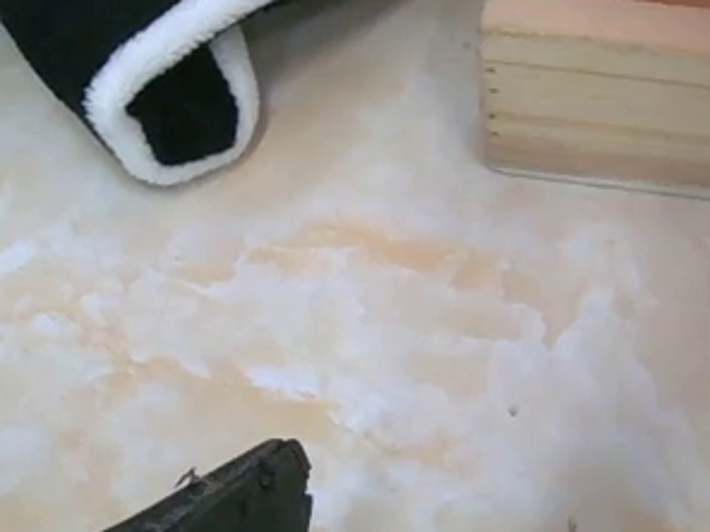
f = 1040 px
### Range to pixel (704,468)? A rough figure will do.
~22 centimetres

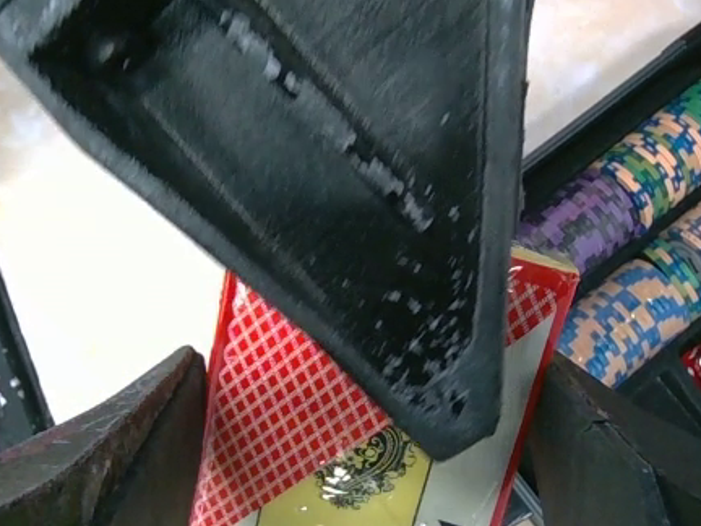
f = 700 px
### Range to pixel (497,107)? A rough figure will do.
~9 centimetres

